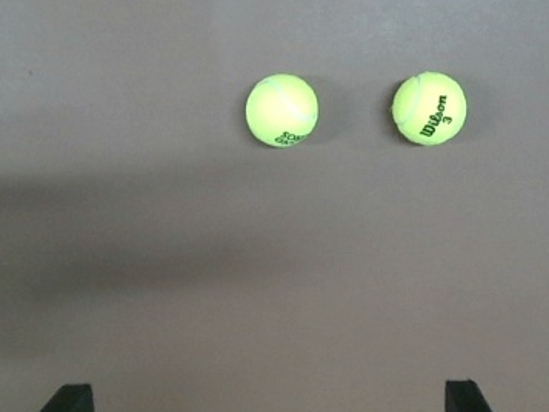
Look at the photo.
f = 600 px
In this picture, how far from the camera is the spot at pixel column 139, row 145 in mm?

606 millimetres.

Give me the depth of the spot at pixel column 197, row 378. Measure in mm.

660 millimetres.

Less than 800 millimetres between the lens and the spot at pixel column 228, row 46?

Yes.

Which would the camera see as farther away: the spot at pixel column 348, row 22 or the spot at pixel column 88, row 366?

The spot at pixel column 88, row 366.

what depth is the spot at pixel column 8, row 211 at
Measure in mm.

630 millimetres.

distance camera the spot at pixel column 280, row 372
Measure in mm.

652 millimetres.

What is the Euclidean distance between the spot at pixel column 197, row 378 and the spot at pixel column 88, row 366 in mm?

119 millimetres.

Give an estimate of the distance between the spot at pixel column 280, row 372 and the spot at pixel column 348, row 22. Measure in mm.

374 millimetres.

